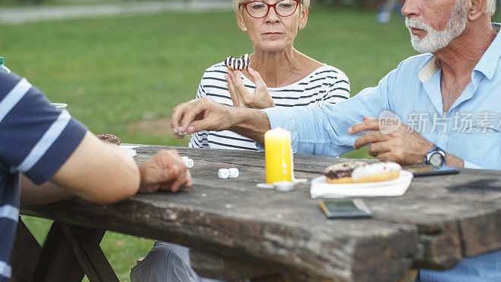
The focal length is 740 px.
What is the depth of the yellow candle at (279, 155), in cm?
234.0
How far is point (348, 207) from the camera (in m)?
1.890
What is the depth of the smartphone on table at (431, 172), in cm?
235.4
